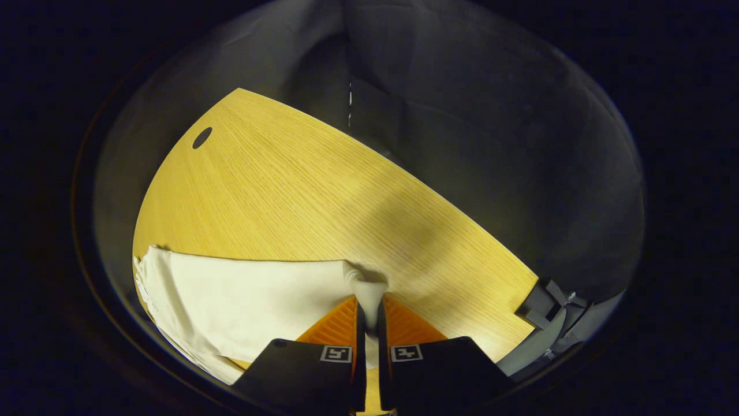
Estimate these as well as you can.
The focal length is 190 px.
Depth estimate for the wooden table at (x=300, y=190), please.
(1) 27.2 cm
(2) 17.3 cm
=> (2) 17.3 cm
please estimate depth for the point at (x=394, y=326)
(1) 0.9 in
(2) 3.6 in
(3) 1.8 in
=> (2) 3.6 in
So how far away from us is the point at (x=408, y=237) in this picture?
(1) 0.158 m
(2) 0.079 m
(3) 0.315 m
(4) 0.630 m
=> (1) 0.158 m
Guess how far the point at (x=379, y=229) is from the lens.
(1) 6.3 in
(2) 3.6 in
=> (1) 6.3 in
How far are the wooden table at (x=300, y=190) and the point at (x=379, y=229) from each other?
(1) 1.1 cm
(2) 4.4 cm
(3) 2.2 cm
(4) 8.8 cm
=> (4) 8.8 cm
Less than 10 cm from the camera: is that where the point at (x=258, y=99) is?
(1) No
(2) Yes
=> (1) No
